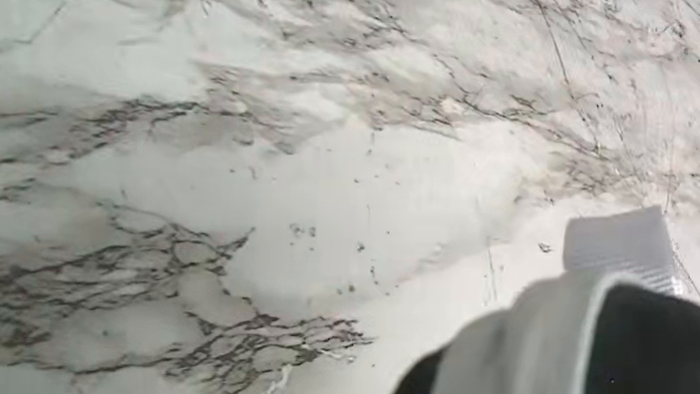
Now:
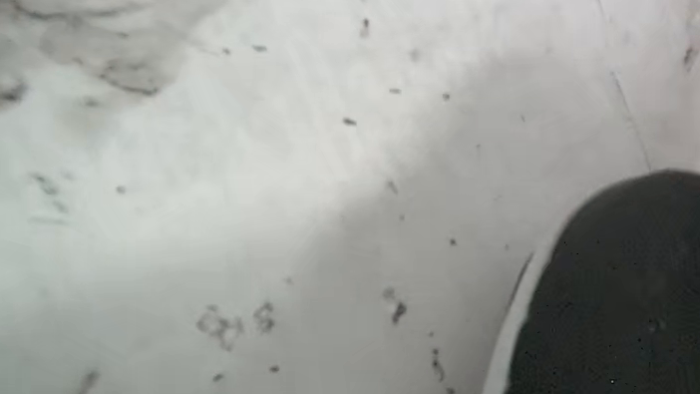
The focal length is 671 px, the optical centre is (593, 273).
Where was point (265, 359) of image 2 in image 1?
[316, 245]
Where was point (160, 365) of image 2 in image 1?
[282, 234]
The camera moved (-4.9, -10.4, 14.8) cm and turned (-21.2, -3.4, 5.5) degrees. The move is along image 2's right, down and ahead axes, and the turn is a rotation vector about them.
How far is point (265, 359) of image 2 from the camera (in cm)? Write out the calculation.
Same point in image 1: (316, 245)
Lens distortion: small
With the camera's turn undone = (316, 245) rotated by (21.2, 3.4, -5.5) degrees = (328, 12)
Disparity in y = 12 - 359 = -347 px
Pixels from centre = 12 - 273 = -261 px
Depth = (focal length * move down - pixels from centre * move ahead) / disparity = (671 * (-10.4) - (-261) * 14.8) / (-347) = (-6978.4 - (-3862.8)) / (-347) = -3115.6 / (-347) = 9.0 cm
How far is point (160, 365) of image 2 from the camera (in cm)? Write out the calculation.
Same point in image 1: (282, 234)
Lens distortion: small
With the camera's turn undone = (282, 234) rotated by (21.2, 3.4, -5.5) degrees = (290, 4)
Disparity in y = 4 - 365 = -361 px
Pixels from centre = 4 - 273 = -269 px
Depth = (focal length * move down - pixels from centre * move ahead) / disparity = (671 * (-10.4) - (-269) * 14.8) / (-361) = (-6978.4 - (-3981.2)) / (-361) = -2997.2 / (-361) = 8.3 cm
